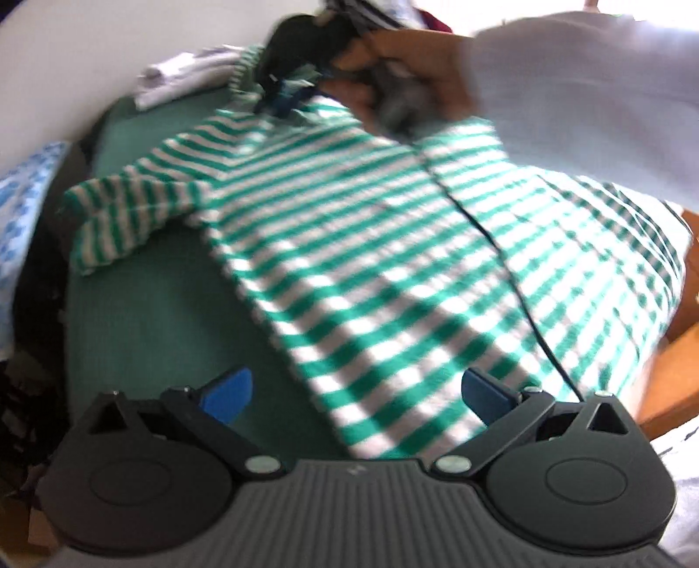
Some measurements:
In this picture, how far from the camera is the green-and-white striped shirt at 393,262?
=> Roughly 20.7 centimetres.
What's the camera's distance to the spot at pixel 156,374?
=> Looks like 15.8 centimetres.
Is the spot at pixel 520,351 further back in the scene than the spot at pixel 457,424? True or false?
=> True
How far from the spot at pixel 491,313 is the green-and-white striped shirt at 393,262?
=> About 7.1 centimetres.
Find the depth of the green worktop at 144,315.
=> Maybe 17.7 centimetres.
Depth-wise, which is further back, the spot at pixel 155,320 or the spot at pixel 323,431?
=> The spot at pixel 155,320 is further.
